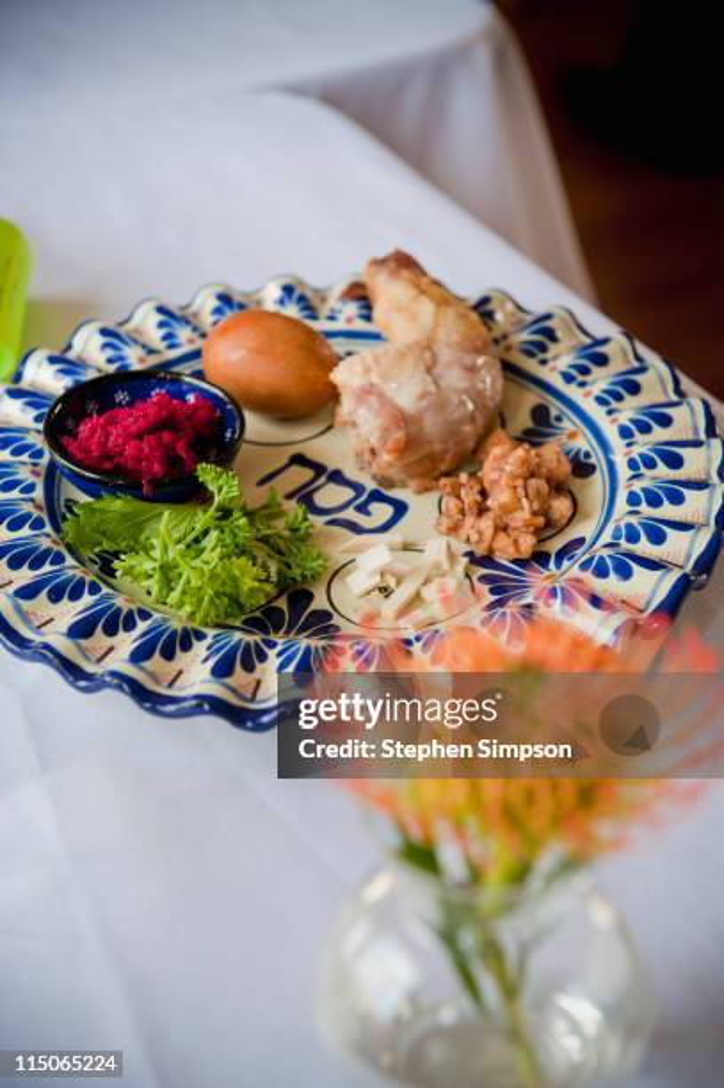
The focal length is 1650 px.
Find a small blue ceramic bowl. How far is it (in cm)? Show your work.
Location: (125, 397)
Endpoints: (43, 431), (242, 427)
Span in pixels = sqrt((242 - 43)^2 + (431 - 427)^2) = 199 px
True span: about 8.7 cm
Distance = focal length * true span / span in pixels = 1650 * 8.7 / 199 = 72.1 cm
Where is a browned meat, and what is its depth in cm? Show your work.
Location: (418, 377)
Endpoints: (417, 488), (418, 265)
Span in pixels = sqrt((418 - 417)^2 + (488 - 265)^2) = 223 px
True span: about 9.6 cm
Distance = focal length * true span / span in pixels = 1650 * 9.6 / 223 = 71.0 cm
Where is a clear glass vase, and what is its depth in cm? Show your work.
Location: (484, 984)
Endpoints: (321, 969), (651, 1005)
Span in pixels = sqrt((651 - 321)^2 + (1005 - 969)^2) = 332 px
True span: about 9.2 cm
Distance = focal length * true span / span in pixels = 1650 * 9.2 / 332 = 45.7 cm
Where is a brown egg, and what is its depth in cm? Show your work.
Location: (271, 363)
Endpoints: (207, 338), (335, 390)
Span in pixels = sqrt((335 - 207)^2 + (390 - 338)^2) = 138 px
True span: about 6.3 cm
Distance = focal length * true span / span in pixels = 1650 * 6.3 / 138 = 75.3 cm
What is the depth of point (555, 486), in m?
0.69
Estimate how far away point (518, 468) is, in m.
0.68
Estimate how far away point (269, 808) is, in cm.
57.5
